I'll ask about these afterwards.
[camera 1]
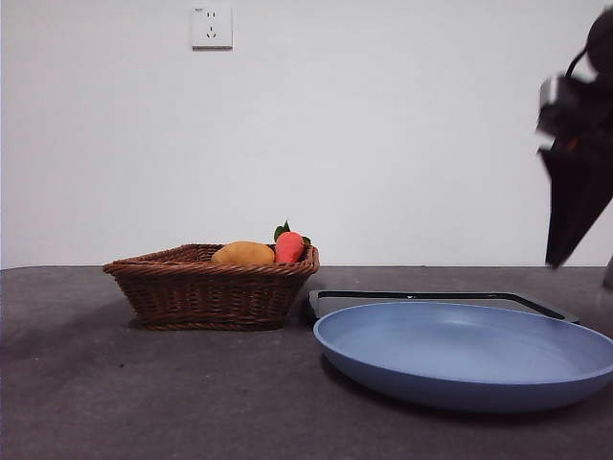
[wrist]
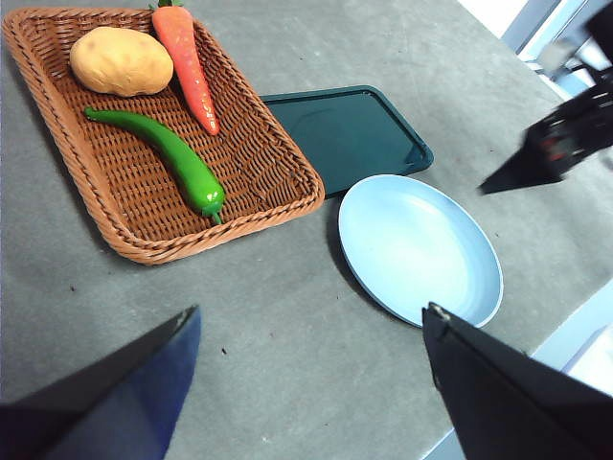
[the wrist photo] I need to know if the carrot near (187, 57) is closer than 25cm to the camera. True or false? False
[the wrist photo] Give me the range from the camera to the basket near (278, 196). Around 42.7cm
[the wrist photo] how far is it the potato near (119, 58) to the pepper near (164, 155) Around 9.9cm
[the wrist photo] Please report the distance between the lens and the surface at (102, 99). Around 43.3cm
